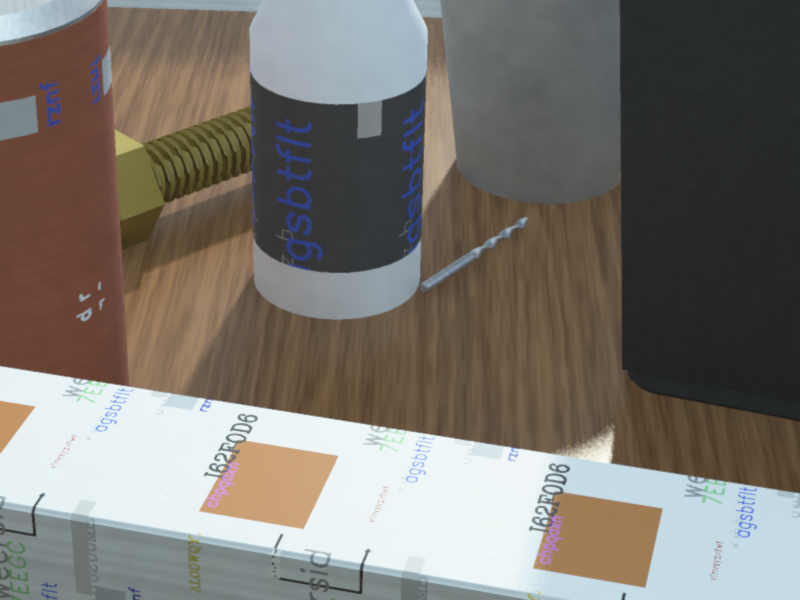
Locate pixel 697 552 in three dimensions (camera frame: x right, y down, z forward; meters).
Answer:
(0.048, 0.040, 0.310)

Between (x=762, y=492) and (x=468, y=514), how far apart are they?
0.165ft

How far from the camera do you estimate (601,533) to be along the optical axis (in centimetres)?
31.4

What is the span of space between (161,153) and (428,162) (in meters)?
0.095

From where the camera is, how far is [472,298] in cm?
55.4

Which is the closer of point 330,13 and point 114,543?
point 114,543

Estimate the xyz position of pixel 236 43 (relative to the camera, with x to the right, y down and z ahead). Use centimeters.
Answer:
(-6.0, -9.4, 70.9)

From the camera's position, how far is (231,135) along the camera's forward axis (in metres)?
0.592

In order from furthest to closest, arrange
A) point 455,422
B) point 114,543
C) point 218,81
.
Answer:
point 218,81 > point 455,422 > point 114,543

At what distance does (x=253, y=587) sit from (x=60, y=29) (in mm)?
155

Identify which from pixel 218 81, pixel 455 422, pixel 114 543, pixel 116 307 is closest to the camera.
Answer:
pixel 114 543

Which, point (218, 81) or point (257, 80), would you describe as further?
point (218, 81)

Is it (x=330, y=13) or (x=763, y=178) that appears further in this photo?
(x=330, y=13)

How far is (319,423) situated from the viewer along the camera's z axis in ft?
1.113

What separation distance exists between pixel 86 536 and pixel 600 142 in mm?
314

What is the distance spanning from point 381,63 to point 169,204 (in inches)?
4.69

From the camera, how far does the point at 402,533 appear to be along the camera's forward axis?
313 mm

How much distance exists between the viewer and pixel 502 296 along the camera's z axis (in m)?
0.555

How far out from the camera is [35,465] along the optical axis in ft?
1.071

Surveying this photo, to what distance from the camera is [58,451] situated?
330 mm

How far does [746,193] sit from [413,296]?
137mm

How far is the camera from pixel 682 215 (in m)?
0.455

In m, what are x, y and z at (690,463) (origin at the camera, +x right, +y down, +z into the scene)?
(0.073, 0.041, 0.485)
